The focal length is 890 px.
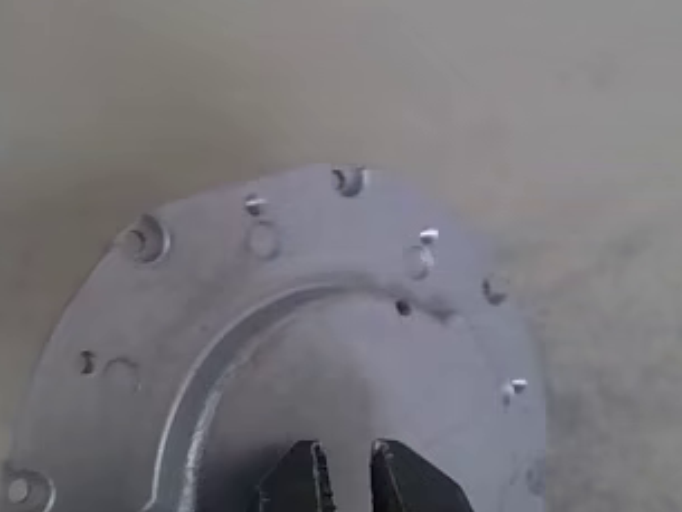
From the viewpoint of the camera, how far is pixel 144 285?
101 mm

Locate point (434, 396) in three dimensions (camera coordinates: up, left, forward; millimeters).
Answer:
(-19, -13, 122)

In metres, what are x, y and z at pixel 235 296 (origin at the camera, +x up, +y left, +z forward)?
(-0.005, 0.013, 0.107)

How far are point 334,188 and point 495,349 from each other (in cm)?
3.5

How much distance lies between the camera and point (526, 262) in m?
0.257

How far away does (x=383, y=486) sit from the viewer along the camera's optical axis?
0.087 m

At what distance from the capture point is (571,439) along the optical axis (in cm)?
21.2

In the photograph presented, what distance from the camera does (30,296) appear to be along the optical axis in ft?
1.091

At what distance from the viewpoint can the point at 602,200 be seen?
10.42 inches

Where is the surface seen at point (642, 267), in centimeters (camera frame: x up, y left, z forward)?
(-0.4, -7.9, 24.2)

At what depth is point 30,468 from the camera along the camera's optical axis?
9.1cm

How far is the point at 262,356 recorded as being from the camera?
10.7 centimetres

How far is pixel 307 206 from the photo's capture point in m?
0.113

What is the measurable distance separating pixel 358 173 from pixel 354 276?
0.53 inches

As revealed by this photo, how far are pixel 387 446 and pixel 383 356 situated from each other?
27 mm

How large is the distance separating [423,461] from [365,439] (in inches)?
1.01

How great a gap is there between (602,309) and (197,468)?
161 mm

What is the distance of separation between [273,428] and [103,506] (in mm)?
23
